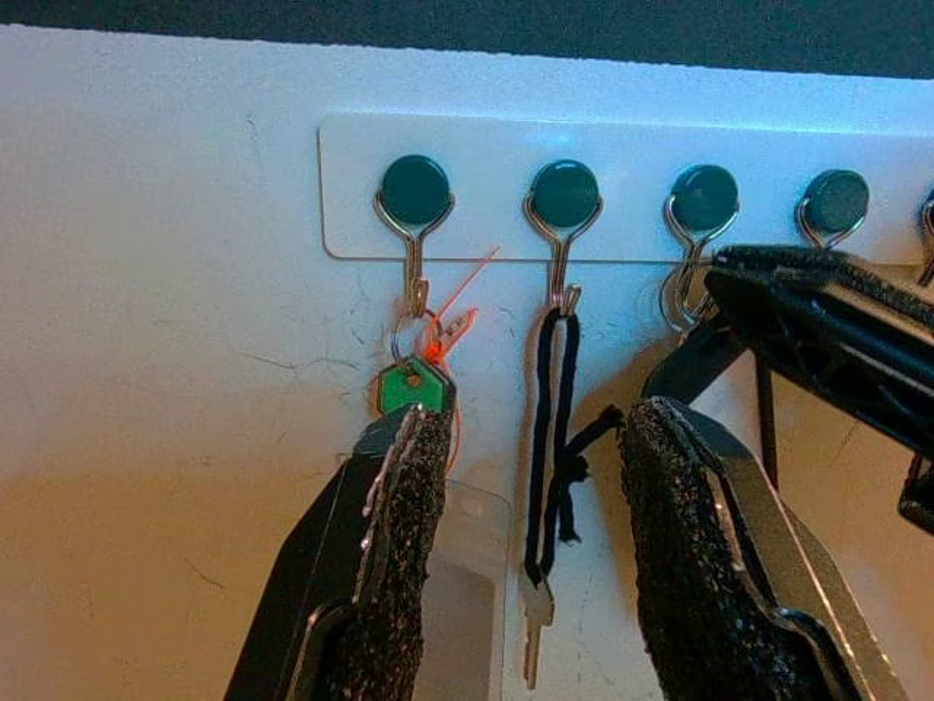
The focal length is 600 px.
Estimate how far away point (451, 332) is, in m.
0.140
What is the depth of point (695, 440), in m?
0.086
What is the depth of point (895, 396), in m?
0.100
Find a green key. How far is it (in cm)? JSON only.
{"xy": [406, 383], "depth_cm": 13.6}
